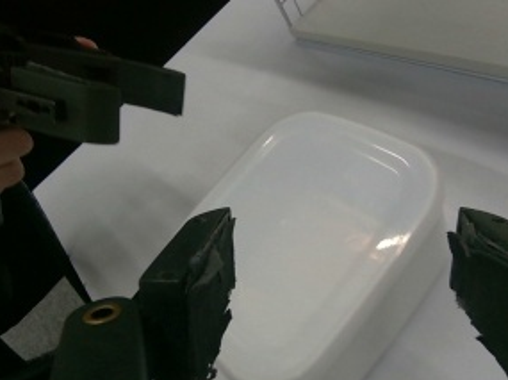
The span of the container at (327, 222) from edge to edge is 12.2 cm.
The range from the camera to the container at (327, 222) is 17.2 cm.
